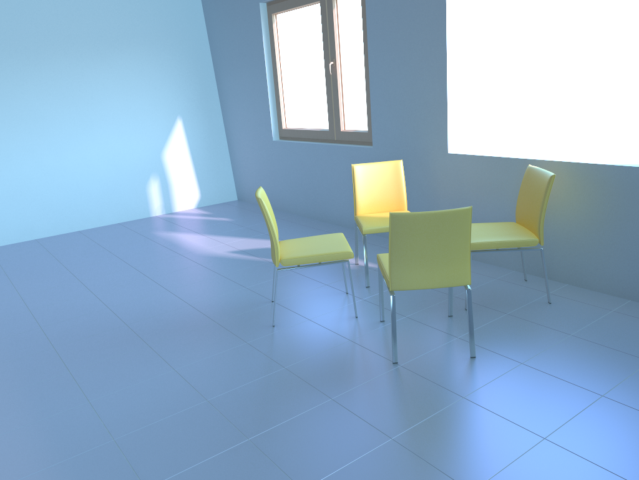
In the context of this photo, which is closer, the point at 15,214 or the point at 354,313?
the point at 354,313

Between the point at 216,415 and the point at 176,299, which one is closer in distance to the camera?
the point at 216,415

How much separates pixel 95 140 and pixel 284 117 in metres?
1.89

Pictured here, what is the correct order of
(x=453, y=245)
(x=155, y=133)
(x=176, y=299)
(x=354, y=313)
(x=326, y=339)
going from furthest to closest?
(x=155, y=133), (x=176, y=299), (x=354, y=313), (x=326, y=339), (x=453, y=245)

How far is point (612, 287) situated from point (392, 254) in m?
1.43

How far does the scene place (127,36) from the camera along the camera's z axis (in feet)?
18.3

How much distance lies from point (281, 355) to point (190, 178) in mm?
3813

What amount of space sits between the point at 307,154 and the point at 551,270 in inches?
98.0

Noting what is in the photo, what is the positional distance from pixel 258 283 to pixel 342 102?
6.04 feet

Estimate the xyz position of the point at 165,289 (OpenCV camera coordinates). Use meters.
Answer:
(-1.02, 0.33, 3.66)

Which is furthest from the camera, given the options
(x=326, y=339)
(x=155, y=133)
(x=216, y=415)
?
(x=155, y=133)

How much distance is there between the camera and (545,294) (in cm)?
310

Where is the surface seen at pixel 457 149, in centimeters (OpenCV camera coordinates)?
(94, -61, 377)

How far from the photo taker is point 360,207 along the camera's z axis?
367cm

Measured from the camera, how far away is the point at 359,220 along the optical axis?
11.5 ft

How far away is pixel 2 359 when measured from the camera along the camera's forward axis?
9.32 ft

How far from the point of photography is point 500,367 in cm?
239

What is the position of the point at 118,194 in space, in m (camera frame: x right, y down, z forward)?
(-2.05, -0.47, 5.64)

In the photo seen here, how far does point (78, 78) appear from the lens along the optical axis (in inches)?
210

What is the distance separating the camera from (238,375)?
8.20ft

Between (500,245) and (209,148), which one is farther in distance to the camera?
(209,148)

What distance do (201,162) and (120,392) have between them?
4008mm

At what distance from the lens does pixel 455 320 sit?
2869 millimetres
